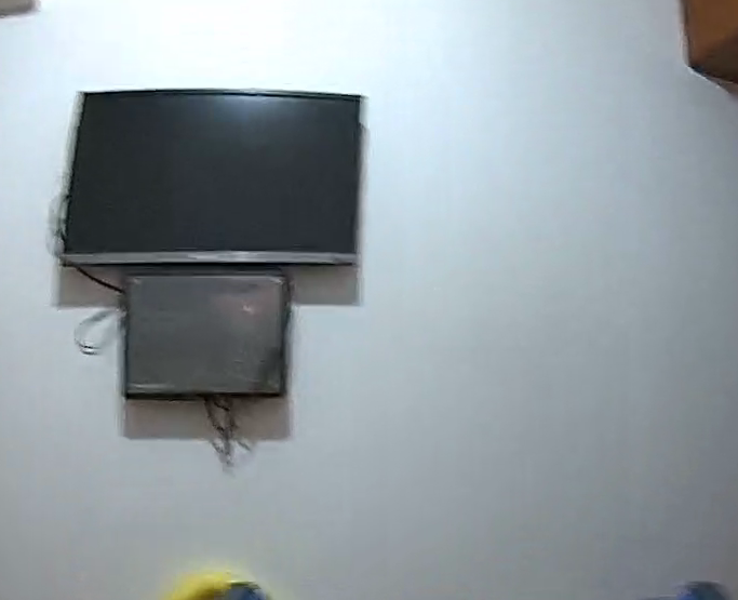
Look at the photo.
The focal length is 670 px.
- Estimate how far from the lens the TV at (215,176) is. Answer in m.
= 1.56
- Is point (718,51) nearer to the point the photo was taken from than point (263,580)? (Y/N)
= N.
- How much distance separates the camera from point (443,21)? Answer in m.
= 1.80
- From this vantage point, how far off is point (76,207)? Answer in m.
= 1.49
